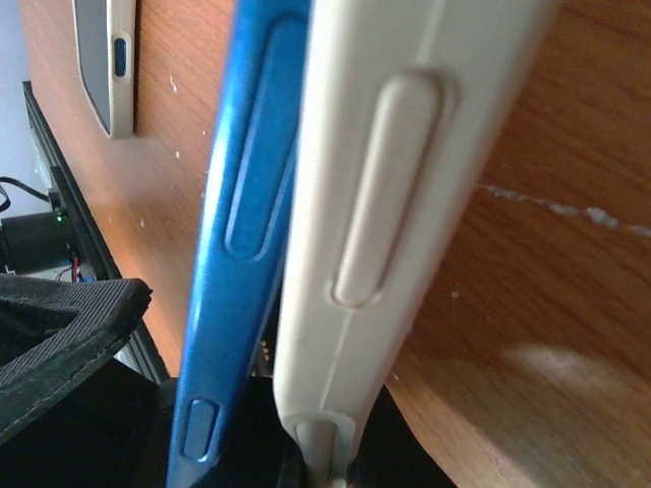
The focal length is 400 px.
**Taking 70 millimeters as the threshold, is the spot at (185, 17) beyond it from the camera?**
Yes.

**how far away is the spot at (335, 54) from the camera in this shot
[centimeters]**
About 3.4 centimeters.

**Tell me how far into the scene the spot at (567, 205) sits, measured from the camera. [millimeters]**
About 63 millimeters.

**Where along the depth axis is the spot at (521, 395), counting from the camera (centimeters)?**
About 7.7 centimeters.

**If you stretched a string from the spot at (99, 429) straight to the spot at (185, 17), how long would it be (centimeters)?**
About 15.1 centimeters.

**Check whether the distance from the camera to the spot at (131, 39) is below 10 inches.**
Yes.

